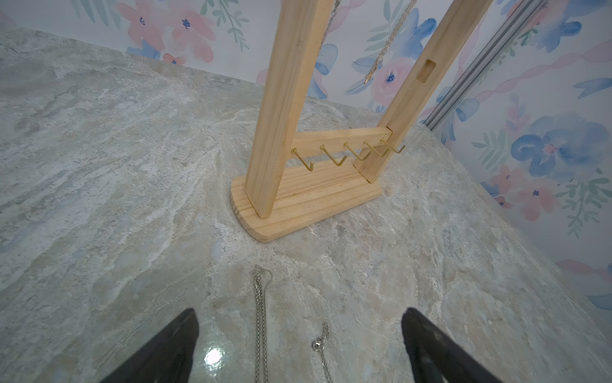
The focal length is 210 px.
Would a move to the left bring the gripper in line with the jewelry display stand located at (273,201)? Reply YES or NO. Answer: YES
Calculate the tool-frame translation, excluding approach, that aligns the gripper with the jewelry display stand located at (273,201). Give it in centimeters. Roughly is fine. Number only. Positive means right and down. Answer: [-3, 2]
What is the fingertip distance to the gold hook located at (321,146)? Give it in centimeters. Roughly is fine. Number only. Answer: 17
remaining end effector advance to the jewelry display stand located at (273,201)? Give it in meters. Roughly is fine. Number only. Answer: 0.14
